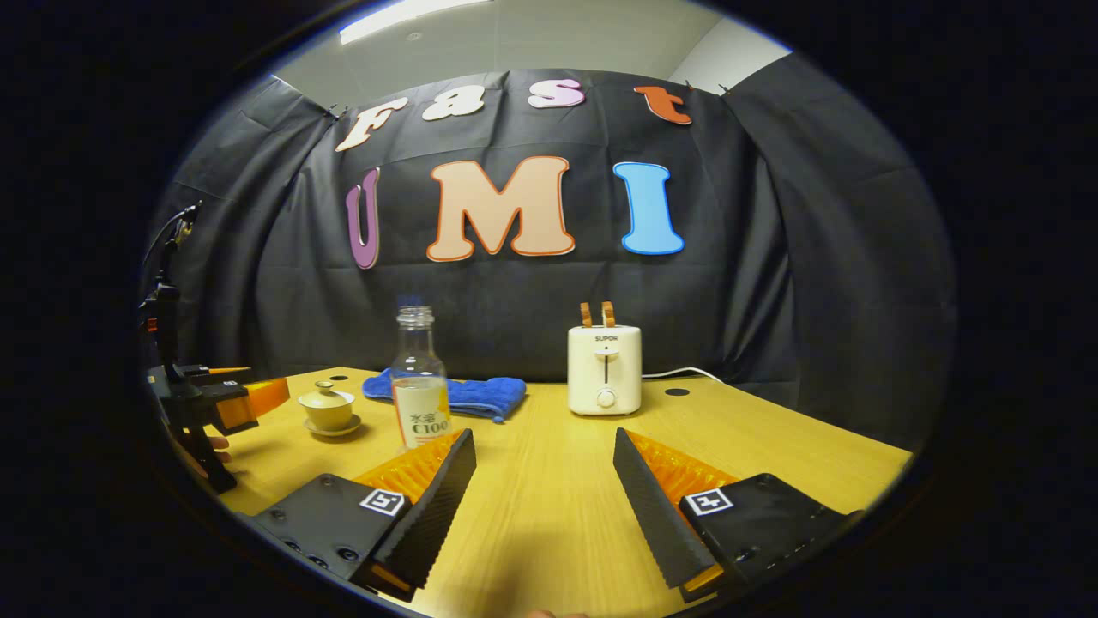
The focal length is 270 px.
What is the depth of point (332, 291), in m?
0.65
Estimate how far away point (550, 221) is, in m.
0.64
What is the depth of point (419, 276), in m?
0.67
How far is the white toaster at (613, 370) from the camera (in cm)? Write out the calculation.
Actual size ≈ 12.2 cm
Edge pixels: (568, 370), (641, 370)
Size in pixels = 641 − 568 = 73 px
Distance from the camera = focal length × actual size / size in pixels = 270 × 12.2 / 73 = 45.1 cm
